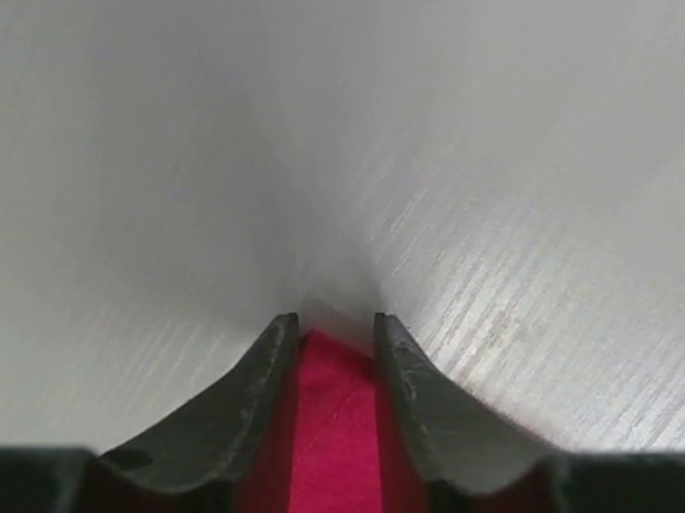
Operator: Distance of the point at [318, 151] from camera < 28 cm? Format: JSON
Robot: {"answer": true}
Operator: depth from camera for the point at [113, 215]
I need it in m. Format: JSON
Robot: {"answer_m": 0.142}
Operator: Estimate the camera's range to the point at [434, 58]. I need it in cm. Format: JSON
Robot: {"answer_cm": 13.4}
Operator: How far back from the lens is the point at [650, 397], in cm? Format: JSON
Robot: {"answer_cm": 16.1}
